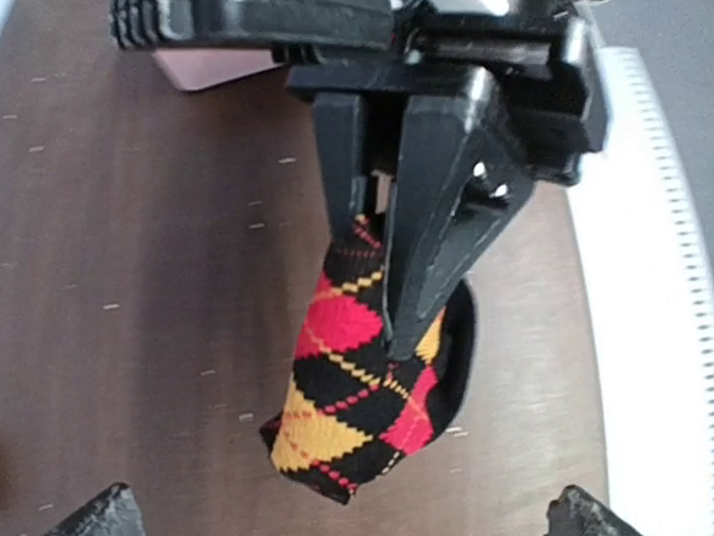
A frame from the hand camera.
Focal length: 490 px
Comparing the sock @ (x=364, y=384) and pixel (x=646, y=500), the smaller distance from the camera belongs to the sock @ (x=364, y=384).
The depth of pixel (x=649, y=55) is forty-five centimetres.
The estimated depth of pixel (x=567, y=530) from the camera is eight centimetres.
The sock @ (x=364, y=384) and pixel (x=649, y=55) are fifty-two centimetres apart.
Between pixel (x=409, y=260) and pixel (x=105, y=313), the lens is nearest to pixel (x=409, y=260).
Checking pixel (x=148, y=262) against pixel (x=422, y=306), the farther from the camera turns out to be pixel (x=148, y=262).
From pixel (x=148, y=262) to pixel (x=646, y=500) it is forty-eight centimetres.
